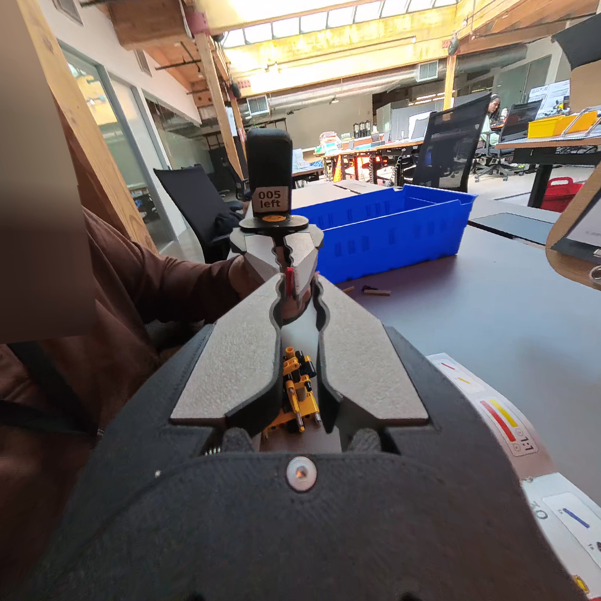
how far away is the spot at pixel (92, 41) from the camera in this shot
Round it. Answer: I'd say 3.1 m.
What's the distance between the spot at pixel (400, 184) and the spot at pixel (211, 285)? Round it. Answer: I get 4.3 m.
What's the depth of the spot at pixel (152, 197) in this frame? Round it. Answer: Its depth is about 4.1 m.
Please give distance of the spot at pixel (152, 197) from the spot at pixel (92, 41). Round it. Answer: About 1.8 m, straight-line.
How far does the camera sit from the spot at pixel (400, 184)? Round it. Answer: That's 3.9 m.
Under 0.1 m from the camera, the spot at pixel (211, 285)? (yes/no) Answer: no
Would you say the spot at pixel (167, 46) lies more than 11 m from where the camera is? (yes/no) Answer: no
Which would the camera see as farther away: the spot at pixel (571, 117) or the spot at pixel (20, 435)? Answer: The spot at pixel (571, 117), by depth.
